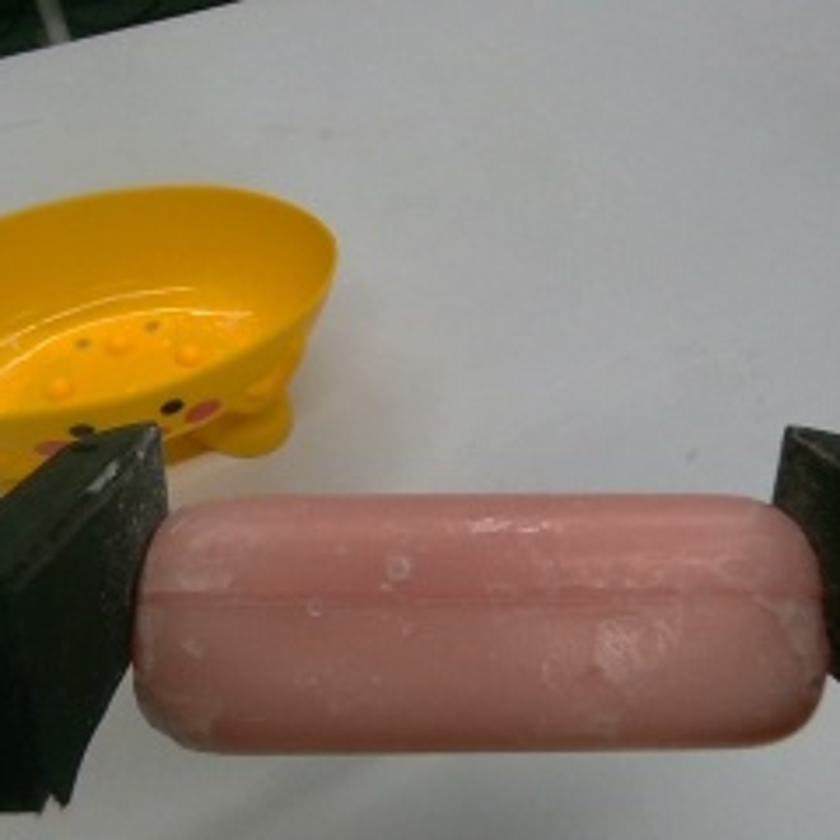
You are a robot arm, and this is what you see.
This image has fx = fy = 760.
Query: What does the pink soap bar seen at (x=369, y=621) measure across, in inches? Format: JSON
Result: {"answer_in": 1}
